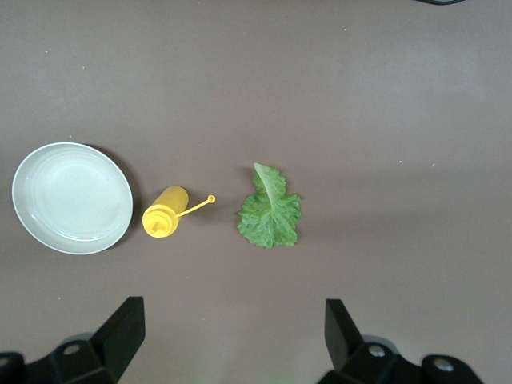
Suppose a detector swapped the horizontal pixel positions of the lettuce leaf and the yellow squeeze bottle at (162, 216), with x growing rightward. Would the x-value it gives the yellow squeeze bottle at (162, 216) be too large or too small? Too large.
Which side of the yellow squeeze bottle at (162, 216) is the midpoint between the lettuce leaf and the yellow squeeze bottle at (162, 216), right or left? Right.
